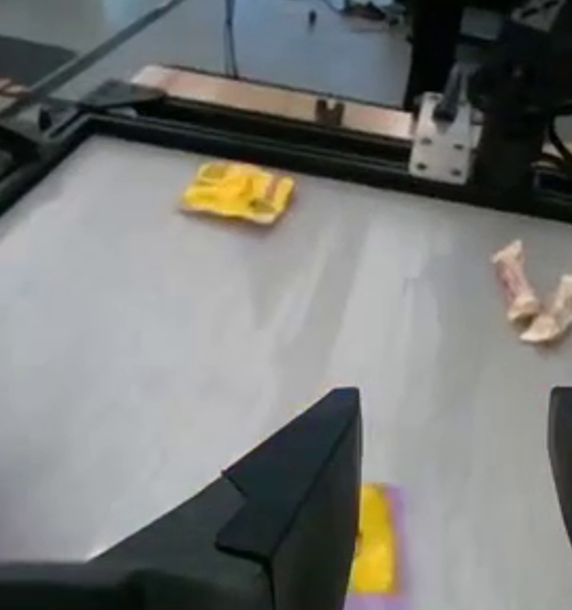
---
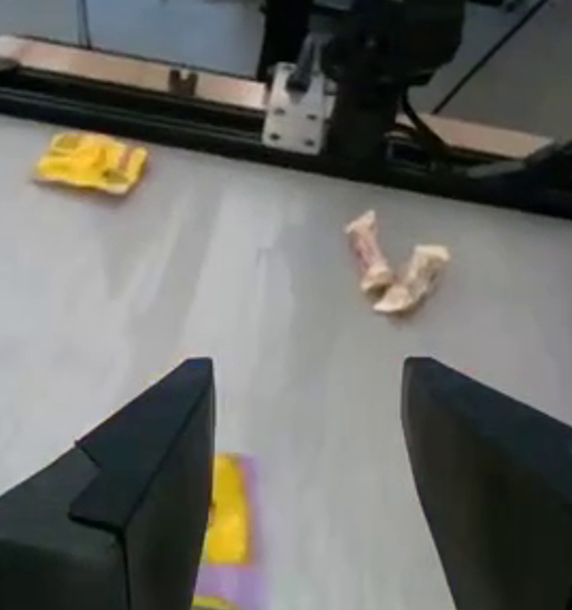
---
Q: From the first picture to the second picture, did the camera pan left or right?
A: right
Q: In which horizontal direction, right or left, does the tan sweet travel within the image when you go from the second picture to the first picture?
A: right
